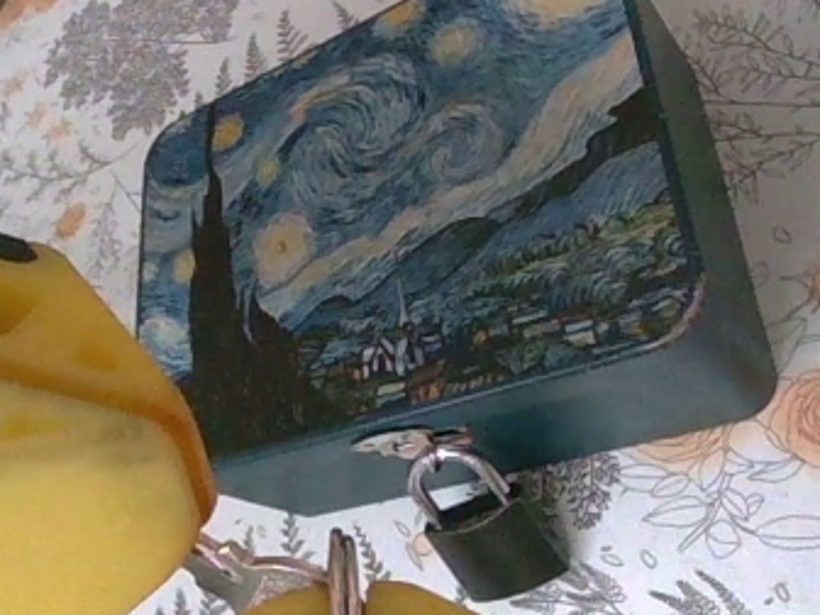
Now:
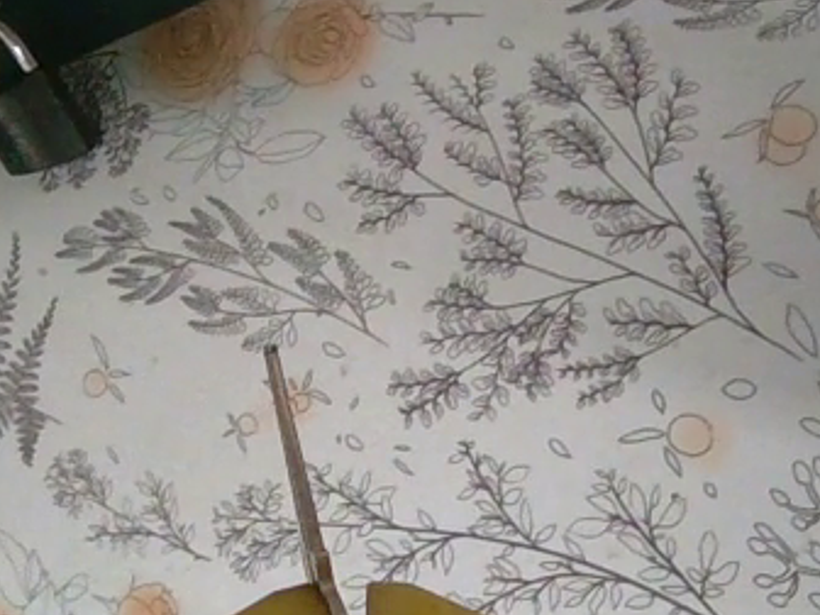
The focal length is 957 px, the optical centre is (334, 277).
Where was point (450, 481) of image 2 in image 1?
out of view
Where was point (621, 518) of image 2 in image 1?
out of view
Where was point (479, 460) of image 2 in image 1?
out of view
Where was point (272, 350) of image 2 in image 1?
out of view
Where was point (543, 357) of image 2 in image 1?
out of view
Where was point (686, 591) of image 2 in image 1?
out of view
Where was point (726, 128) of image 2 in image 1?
out of view
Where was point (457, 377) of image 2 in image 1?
out of view
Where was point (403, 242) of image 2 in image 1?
out of view
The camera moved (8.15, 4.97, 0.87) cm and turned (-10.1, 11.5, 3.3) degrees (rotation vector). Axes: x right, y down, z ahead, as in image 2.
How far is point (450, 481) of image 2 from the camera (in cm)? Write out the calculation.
Match in image 1: out of view, so can't triangulate
Depth ≈ 22.2 cm
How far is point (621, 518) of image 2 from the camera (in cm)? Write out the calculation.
Match in image 1: out of view, so can't triangulate
Depth ≈ 20.4 cm
